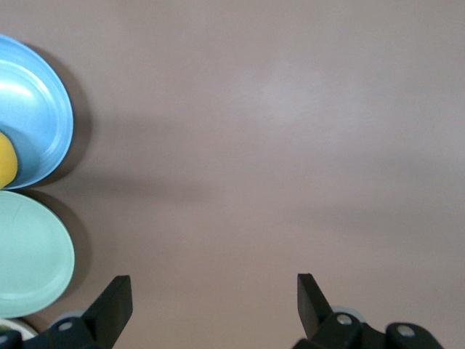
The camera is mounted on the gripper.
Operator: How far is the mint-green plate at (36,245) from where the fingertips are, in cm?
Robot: approx. 38.5 cm
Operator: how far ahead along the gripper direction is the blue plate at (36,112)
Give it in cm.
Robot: approx. 23.2 cm
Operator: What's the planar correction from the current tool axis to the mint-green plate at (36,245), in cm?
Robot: 28.3 cm left, 7.4 cm down
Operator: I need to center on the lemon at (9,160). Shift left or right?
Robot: left
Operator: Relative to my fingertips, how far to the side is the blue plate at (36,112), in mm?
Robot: 255 mm left
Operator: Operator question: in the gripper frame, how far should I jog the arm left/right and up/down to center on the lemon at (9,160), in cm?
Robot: 27.7 cm left, 5.6 cm up
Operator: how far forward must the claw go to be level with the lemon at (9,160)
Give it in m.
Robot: approx. 0.205 m
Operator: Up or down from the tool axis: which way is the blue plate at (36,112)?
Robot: up
